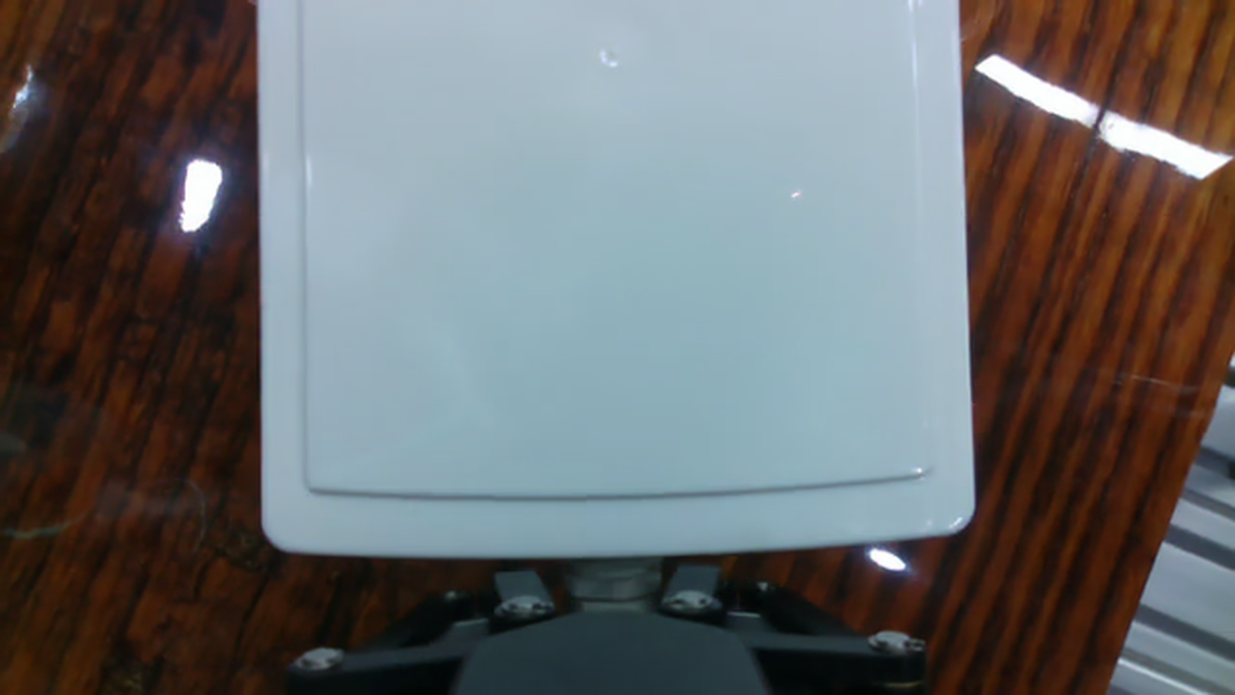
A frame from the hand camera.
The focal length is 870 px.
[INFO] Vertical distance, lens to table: 39.8 cm
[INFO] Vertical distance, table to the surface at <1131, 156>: 0.0 cm
